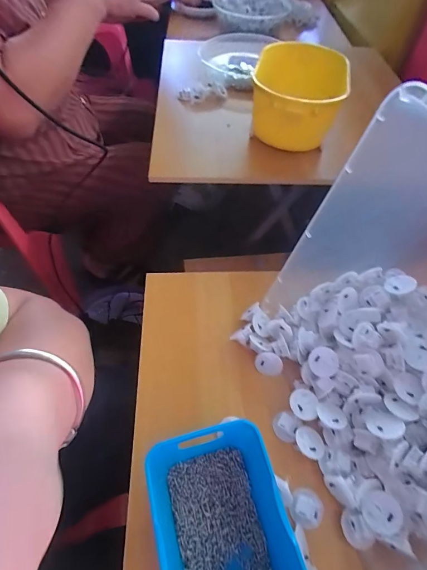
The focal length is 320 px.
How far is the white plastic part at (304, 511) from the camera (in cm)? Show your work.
Endpoints: (306, 488), (307, 529)
Real span ≈ 4.0 cm
Span in pixels = sqrt((307 - 306)^2 + (529 - 488)^2) = 41 px
Depth = focal length * real span / span in pixels = 320 * 4.0 / 41 = 31.2 cm
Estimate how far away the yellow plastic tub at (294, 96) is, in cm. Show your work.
Endpoints: (301, 42), (301, 152)
Real span ≈ 20.1 cm
Span in pixels = 152 - 42 = 110 px
Depth = focal length * real span / span in pixels = 320 * 20.1 / 110 = 58.5 cm
